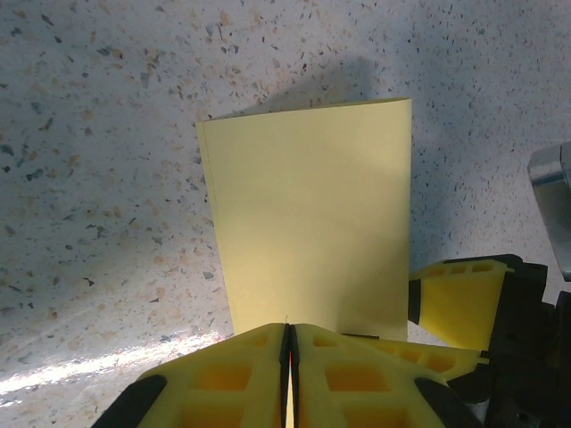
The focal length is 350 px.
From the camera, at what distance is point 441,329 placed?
18.9cm

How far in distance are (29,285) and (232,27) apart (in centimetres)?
10.0

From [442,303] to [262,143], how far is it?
0.133 m

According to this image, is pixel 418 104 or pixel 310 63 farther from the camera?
pixel 418 104

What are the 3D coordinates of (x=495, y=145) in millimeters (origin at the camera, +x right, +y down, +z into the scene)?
(153, -49, 251)

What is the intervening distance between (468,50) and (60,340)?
9.70 inches

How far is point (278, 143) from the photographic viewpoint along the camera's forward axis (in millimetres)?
126

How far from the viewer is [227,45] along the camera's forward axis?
11.6cm

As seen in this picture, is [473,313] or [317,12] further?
[473,313]

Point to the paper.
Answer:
[308, 214]

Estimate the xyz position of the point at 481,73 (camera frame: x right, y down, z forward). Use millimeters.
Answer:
(126, -90, 221)

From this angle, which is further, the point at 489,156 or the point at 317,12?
the point at 489,156

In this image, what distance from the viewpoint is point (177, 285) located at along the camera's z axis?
120mm

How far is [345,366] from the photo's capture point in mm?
70

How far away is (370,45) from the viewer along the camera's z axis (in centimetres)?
15.7

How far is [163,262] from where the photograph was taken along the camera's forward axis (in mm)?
115

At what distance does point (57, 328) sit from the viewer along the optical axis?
9.9 cm
